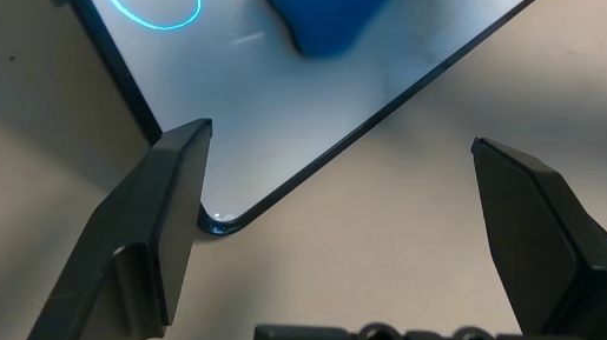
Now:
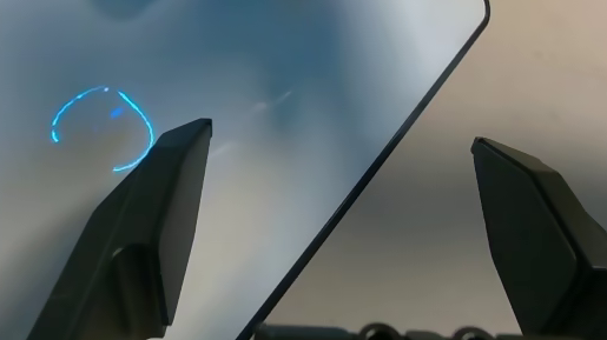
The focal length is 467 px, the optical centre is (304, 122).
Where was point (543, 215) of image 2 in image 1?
on the gripper
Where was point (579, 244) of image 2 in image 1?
on the gripper
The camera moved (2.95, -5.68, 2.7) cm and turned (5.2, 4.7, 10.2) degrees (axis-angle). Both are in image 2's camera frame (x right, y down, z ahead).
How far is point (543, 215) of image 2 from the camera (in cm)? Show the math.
In image 1: it moves with the camera, so can't triangulate
Depth ≈ 9.1 cm
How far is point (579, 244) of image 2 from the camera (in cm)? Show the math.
In image 1: it moves with the camera, so can't triangulate
Depth ≈ 8.2 cm
